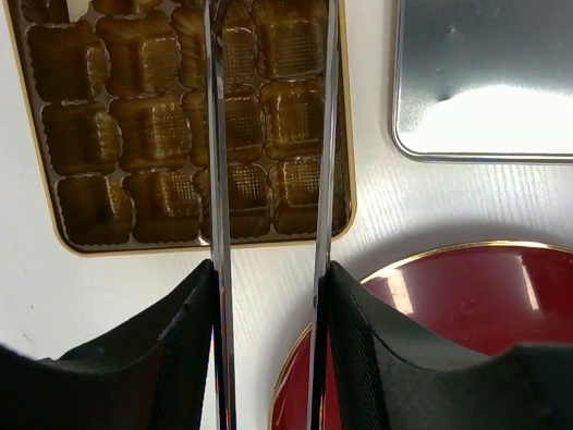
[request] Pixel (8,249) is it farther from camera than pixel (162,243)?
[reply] Yes
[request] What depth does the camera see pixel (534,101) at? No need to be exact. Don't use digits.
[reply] Ten inches
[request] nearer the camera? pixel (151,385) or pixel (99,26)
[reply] Pixel (151,385)
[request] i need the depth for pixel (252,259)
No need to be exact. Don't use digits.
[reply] Twelve inches
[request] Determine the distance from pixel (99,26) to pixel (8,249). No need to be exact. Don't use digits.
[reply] Eight inches
